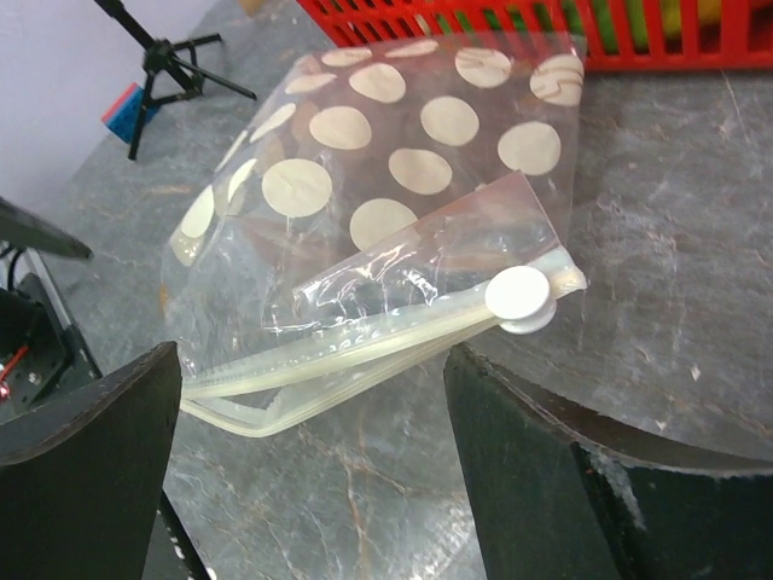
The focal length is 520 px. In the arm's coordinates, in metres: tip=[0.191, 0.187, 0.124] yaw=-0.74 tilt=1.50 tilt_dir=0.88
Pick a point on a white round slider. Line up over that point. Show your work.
White round slider: pixel (517, 296)
Spot straight below the gripper: (322, 358)
Gap right in the picture ≈ 0.057 m
Gap up in the picture ≈ 0.001 m
Picture right, in the arm's axes = (cos(yaw), sin(yaw)) = (cos(-0.74), sin(-0.74)) = (0.738, -0.674)
Picture up, in the arm's axes = (-sin(yaw), cos(yaw)) = (0.674, 0.738)
Move = gap right · picture right + gap up · picture up = 0.057 · (0.738, -0.674) + 0.001 · (0.674, 0.738) = (0.043, -0.038) m
Goal = tip + move = (0.191, 0.187) + (0.043, -0.038) = (0.234, 0.149) m
Length of the move = √(0.043² + (-0.038)²) = 0.057 m
Lined up already (within 0.02 m)? 0.057 ≥ 0.02, so no
